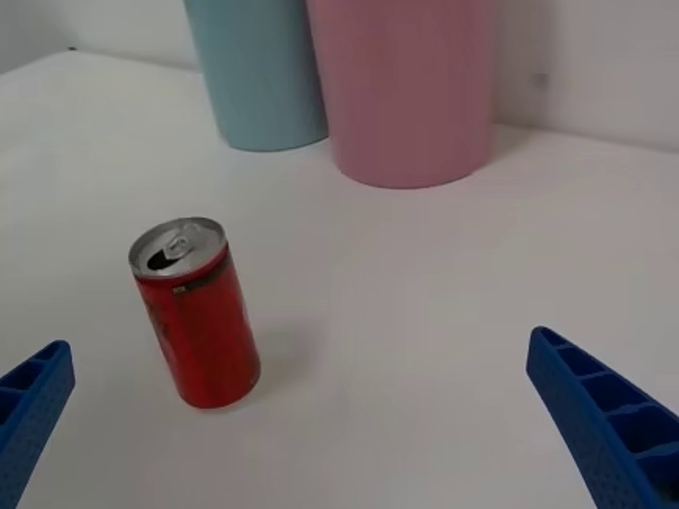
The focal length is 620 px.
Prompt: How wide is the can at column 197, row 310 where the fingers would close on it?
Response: Around 5.0 centimeters.

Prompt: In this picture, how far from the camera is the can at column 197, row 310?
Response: Around 31.7 centimeters.

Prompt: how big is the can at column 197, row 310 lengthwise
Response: Around 11.1 centimeters.

